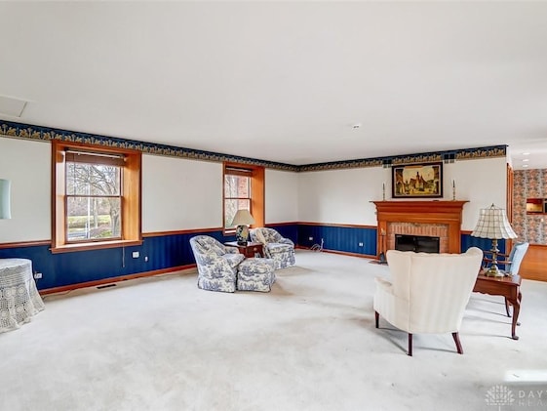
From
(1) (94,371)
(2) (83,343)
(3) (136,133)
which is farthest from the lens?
(3) (136,133)

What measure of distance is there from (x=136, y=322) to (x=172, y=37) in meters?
2.93

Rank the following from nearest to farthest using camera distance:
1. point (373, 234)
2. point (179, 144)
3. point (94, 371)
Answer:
point (94, 371)
point (179, 144)
point (373, 234)

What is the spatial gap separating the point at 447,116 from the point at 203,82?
119 inches

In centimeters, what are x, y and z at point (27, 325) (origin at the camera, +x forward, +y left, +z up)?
(340, 268, -131)

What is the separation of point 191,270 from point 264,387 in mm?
4219

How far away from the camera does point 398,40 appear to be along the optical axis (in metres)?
2.05

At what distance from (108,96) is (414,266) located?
3.42 meters

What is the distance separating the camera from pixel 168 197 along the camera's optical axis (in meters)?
5.96

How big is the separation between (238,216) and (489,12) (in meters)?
4.83

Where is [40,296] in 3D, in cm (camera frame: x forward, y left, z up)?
(424, 317, -123)

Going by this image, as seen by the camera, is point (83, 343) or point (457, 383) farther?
point (83, 343)

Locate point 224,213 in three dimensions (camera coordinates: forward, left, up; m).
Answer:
(7.02, 1.11, -0.18)

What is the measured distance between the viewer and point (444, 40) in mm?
2038

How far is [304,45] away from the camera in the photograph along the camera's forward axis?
84.2 inches

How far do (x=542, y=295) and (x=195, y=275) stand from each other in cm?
561

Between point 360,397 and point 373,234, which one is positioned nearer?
point 360,397

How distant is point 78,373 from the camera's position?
8.05 feet

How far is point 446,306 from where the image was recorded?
8.58 feet

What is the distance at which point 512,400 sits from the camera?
206cm

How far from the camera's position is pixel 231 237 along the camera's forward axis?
278 inches

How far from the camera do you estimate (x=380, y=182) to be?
24.0ft

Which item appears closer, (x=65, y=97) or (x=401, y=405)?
(x=401, y=405)
